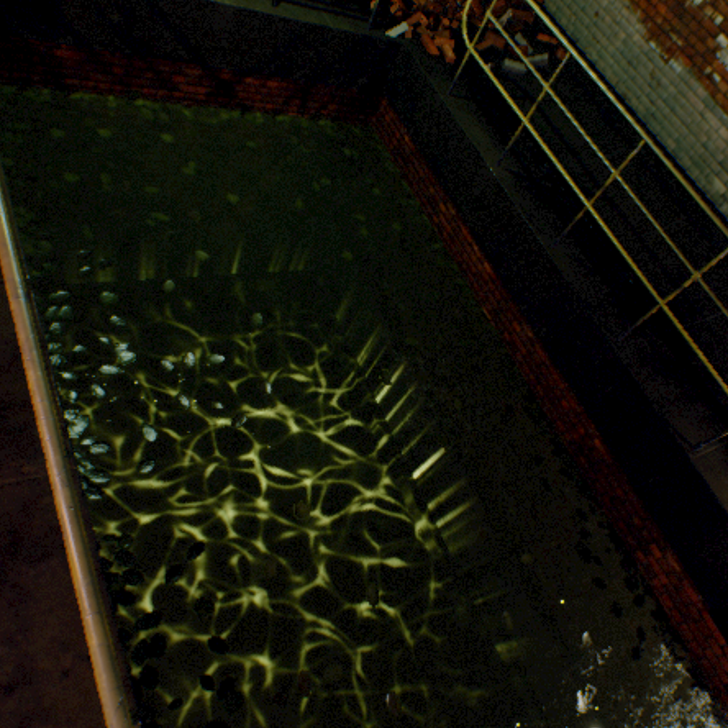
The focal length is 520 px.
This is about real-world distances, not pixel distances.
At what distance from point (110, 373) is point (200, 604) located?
6.55 feet

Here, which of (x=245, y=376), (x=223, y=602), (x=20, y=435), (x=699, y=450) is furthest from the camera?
(x=245, y=376)

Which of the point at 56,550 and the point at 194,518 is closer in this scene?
the point at 56,550

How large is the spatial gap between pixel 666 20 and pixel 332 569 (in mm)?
8474

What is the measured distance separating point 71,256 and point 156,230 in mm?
1227

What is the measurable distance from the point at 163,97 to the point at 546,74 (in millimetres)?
5064

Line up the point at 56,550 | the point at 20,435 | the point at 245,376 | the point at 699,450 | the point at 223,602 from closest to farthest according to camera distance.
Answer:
the point at 56,550
the point at 20,435
the point at 699,450
the point at 223,602
the point at 245,376

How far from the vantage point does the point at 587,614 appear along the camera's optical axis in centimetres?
582

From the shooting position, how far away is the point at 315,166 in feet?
27.2

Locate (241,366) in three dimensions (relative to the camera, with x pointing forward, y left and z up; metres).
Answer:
(9.36, 2.13, -0.09)

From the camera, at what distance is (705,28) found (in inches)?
243

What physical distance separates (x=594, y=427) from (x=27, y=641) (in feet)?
16.5

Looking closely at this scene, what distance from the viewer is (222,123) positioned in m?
6.76

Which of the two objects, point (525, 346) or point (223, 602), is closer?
point (525, 346)

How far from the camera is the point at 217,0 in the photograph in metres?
5.88

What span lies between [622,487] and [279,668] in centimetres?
507

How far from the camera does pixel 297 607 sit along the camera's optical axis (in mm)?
7449

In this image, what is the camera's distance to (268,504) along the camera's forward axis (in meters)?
8.18

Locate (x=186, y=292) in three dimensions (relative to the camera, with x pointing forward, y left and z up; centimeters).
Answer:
(913, 298, 115)

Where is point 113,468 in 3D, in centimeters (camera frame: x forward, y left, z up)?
(730, 344, -147)

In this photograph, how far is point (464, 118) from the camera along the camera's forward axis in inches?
260

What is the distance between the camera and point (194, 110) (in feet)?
22.0

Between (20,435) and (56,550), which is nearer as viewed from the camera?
(56,550)
